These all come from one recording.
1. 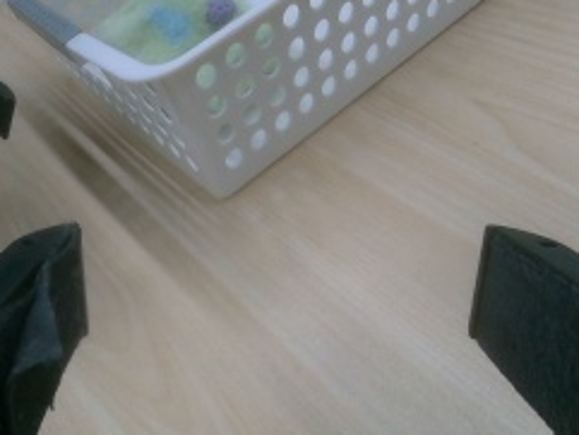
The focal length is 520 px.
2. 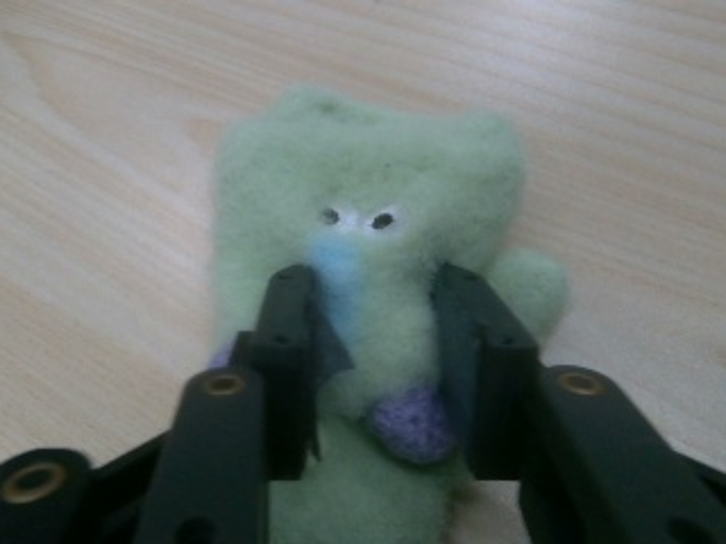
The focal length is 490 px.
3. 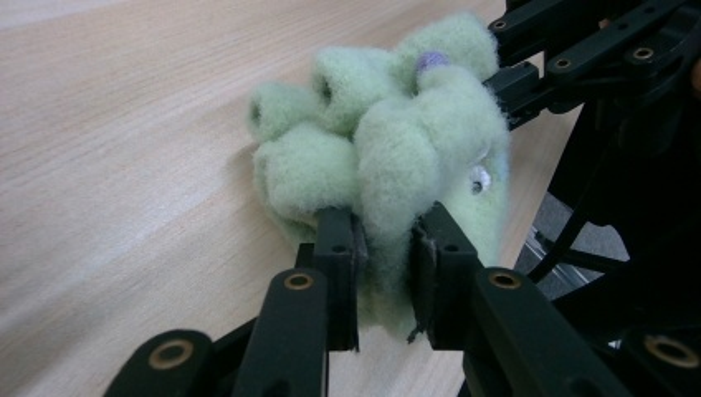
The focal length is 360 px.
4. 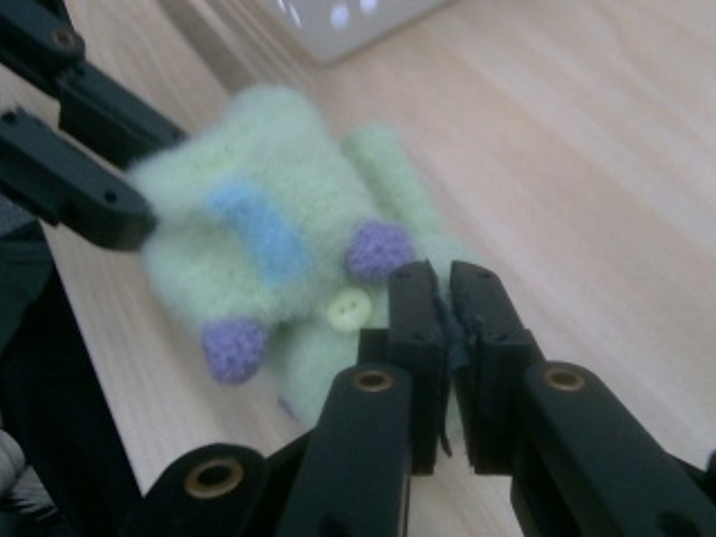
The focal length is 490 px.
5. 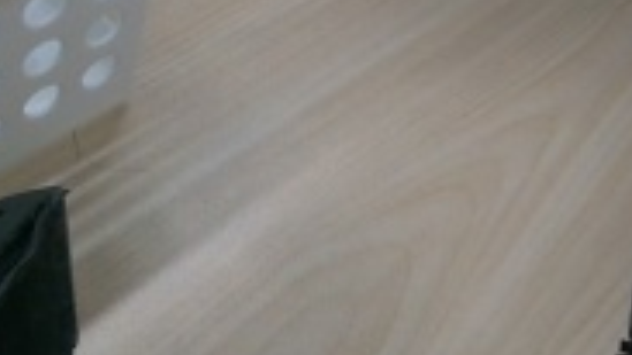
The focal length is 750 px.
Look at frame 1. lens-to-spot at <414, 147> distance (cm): 25
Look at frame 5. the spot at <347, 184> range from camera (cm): 20
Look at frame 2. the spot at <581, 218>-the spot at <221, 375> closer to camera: spot at <221, 375>
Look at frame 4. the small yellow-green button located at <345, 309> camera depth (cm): 10
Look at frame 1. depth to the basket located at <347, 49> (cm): 25
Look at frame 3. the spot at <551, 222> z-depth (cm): 141
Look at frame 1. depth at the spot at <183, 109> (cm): 20
